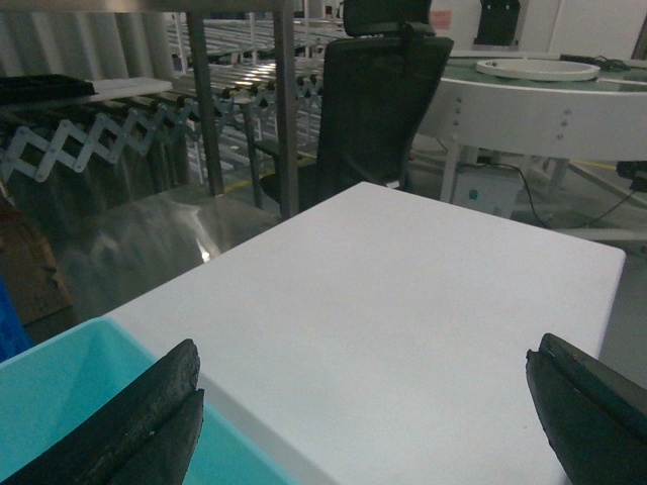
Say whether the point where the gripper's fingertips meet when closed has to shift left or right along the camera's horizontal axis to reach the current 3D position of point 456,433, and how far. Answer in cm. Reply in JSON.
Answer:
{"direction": "right", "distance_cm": 9.9}

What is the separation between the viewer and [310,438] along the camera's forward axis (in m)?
0.355

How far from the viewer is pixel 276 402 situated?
15.24 inches

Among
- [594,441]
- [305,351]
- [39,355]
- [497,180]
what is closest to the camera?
[594,441]

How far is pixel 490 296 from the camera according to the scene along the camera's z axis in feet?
1.759

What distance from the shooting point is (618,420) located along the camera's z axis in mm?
75

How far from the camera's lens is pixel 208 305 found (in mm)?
510

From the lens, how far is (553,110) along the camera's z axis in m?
1.474

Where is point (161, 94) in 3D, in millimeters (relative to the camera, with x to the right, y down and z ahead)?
(-661, -610, 1563)

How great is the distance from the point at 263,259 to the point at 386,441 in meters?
0.333

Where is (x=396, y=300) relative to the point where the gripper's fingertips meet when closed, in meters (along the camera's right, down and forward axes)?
(0.073, 0.039, 0.427)

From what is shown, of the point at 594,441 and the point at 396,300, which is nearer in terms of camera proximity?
the point at 594,441

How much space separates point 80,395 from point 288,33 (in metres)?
0.950

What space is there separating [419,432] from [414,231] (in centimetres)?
39.1

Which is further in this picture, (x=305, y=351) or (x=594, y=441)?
(x=305, y=351)

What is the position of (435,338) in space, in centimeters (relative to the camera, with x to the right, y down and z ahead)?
(11.6, 9.8, 46.6)

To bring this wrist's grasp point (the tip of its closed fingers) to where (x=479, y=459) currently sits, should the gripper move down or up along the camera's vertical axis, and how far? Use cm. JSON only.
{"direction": "down", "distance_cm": 14.9}

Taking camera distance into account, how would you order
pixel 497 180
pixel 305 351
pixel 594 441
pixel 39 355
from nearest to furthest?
pixel 594 441 → pixel 39 355 → pixel 305 351 → pixel 497 180

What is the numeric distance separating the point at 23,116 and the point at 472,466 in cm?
150.9

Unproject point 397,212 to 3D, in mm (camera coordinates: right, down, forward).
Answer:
(119, -74, 758)

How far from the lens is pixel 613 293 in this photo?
1.773 ft

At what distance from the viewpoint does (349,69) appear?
109.7 cm

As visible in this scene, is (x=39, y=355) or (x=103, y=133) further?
(x=103, y=133)

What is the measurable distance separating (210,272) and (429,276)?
0.307 meters

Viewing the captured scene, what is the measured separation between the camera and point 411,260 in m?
0.614

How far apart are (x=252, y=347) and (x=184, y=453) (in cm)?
36.6

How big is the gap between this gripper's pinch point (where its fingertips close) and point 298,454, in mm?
285
